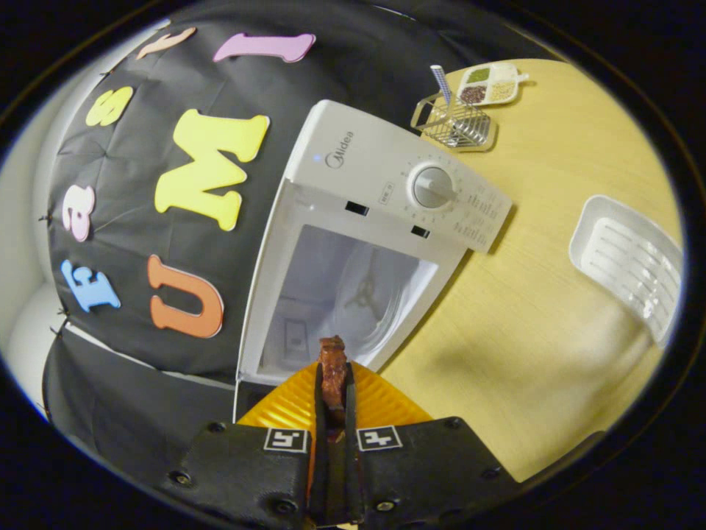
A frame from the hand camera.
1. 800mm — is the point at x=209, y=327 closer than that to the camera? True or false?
True
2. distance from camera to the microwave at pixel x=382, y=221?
230mm
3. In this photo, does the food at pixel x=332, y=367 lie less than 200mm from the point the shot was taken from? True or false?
True
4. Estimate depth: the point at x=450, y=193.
195mm
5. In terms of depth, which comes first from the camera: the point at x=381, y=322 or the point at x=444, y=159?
The point at x=444, y=159
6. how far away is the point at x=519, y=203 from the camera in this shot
229mm
